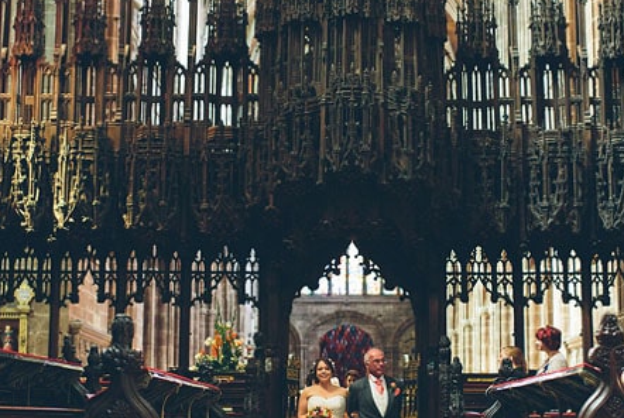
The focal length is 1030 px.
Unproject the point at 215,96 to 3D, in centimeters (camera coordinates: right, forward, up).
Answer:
(-98, 1053, 113)

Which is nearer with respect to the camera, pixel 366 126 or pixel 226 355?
pixel 366 126

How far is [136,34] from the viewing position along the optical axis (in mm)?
18830

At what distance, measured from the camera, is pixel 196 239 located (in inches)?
405

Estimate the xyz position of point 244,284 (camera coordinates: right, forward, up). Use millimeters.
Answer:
(-691, 10649, -782)

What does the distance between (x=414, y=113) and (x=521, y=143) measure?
1.27m

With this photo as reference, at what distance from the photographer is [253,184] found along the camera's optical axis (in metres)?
9.76

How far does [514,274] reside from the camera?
10.5m

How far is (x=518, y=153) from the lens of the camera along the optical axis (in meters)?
10.1

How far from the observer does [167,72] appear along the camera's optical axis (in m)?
10.6

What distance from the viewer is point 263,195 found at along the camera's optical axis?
9.71 meters

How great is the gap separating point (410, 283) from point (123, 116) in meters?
3.36

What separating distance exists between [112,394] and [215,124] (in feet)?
21.9

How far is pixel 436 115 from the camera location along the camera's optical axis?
9887mm

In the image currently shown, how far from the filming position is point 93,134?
404 inches

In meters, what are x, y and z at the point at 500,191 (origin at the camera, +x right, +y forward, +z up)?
(1.84, 10.03, 0.17)

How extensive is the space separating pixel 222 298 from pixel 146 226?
15870 mm

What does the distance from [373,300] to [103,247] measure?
72.7 ft

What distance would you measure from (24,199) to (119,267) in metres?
1.14
